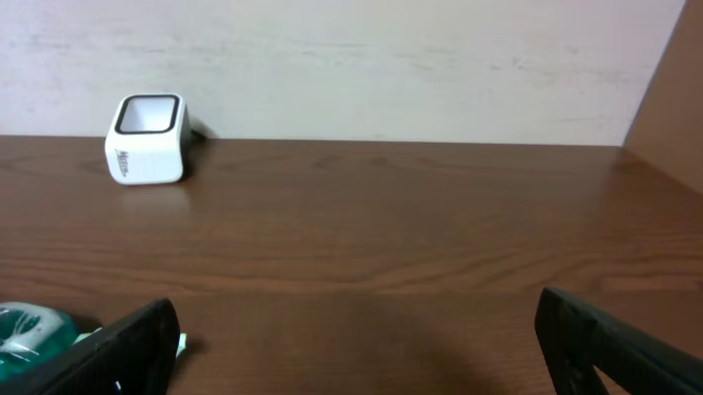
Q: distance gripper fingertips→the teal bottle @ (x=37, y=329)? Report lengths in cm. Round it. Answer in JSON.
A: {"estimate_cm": 25}
